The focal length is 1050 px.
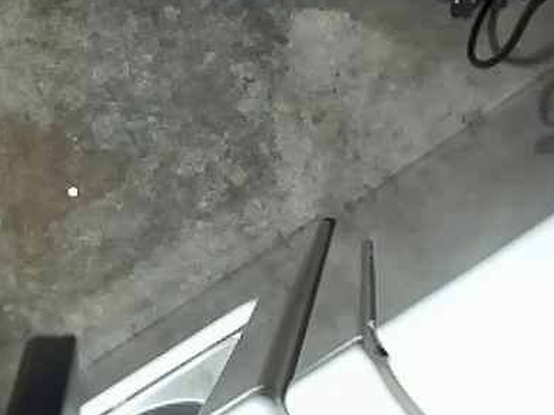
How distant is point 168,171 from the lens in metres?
1.417

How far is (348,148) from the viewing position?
139.1cm

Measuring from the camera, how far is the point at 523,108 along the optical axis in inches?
47.16

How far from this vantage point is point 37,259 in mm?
1449

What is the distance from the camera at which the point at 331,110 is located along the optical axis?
138.9 cm

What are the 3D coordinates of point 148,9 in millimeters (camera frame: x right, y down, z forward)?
(-173, -263, 1397)

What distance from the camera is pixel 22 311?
1.459 metres

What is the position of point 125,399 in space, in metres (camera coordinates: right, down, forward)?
(-0.154, 0.195, 1.045)

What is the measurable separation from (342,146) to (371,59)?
0.117 m

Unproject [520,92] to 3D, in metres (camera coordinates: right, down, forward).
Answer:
(0.294, -0.140, 1.331)

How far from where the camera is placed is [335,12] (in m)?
1.376

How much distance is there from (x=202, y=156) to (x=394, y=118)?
25.6 cm

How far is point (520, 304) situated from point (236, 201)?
894 mm

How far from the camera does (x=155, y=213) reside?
142.4 centimetres

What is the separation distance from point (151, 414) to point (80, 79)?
0.577m

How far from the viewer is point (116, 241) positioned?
1434mm
